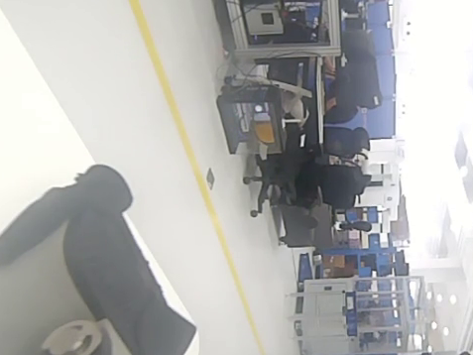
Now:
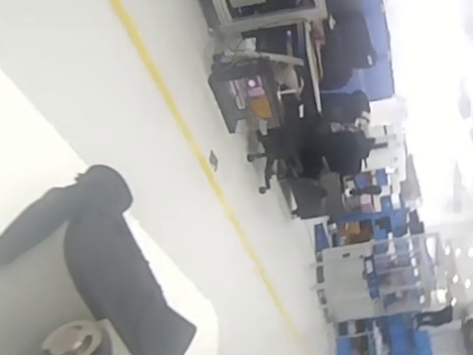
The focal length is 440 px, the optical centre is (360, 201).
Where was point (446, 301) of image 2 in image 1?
[423, 348]
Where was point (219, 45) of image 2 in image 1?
[232, 68]
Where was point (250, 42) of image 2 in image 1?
[262, 69]
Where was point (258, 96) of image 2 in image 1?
[263, 121]
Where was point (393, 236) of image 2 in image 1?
[377, 274]
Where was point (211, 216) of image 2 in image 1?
[200, 233]
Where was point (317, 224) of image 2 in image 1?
[303, 254]
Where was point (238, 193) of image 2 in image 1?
[230, 214]
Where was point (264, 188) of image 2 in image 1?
[255, 212]
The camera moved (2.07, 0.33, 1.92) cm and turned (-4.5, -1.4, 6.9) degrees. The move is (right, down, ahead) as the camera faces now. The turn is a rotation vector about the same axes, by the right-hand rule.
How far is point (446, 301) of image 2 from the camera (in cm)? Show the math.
Same point in image 1: (423, 348)
Lens distortion: small
Corrected for the turn = (423, 348) rotated by (4.5, 1.4, -6.9) degrees = (447, 302)
Disparity in x = 447 - 446 = 1 px, too small to triangulate
Depth by eye: about 679.3 cm
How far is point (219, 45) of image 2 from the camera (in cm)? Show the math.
Same point in image 1: (232, 68)
Lens distortion: small
Corrected for the turn = (232, 68) rotated by (4.5, 1.4, -6.9) degrees = (223, 47)
Disparity in x = 223 - 219 = 4 px, too small to triangulate
Depth by eye: about 343.0 cm
